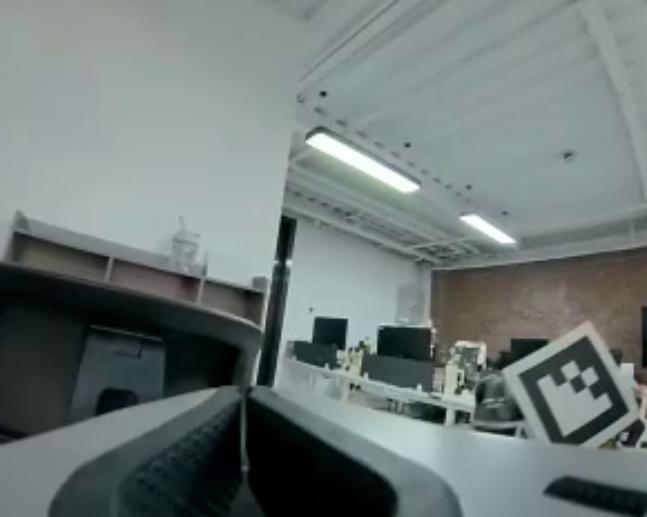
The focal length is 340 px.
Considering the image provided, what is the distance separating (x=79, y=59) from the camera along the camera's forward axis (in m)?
0.905

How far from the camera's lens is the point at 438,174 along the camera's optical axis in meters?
3.546

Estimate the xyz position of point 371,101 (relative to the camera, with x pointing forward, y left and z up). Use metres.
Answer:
(2.471, -0.402, 1.193)

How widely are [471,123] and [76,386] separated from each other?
304.4 centimetres

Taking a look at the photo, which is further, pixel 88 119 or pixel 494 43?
pixel 494 43

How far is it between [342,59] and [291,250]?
2806mm

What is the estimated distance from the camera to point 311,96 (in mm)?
2438

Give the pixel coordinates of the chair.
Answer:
[76, 366]

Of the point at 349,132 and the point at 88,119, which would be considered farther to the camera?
the point at 349,132

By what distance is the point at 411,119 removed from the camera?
8.719ft

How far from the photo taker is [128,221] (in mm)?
1014

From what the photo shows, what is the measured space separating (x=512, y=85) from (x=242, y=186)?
2079mm

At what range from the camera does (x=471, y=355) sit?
2874 millimetres

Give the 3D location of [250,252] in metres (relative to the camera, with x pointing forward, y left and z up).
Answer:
(1.330, 0.288, 0.021)

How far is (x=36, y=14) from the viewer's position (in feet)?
2.571

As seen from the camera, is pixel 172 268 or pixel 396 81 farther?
pixel 396 81

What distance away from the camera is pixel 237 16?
1404 millimetres

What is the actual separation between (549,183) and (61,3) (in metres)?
4.359
